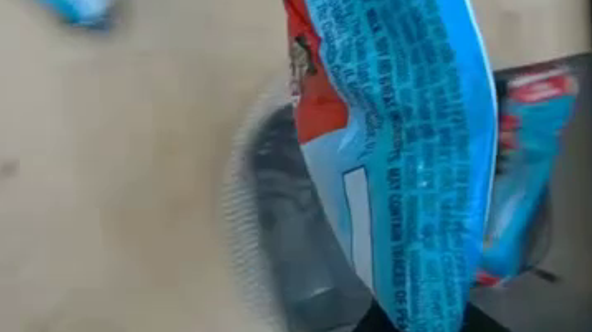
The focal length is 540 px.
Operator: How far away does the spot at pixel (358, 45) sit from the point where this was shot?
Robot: The depth is 8.3 centimeters.
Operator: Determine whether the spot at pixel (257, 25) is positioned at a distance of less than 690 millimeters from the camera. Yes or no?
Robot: yes
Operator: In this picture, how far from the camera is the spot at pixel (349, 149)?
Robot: Its depth is about 8.7 centimeters.
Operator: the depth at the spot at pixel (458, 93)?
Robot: The camera is 7.6 centimeters from the spot at pixel (458, 93).
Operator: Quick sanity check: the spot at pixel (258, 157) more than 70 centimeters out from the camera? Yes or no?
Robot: no
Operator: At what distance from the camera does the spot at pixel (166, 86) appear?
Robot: Somewhere near 28.2 centimeters.
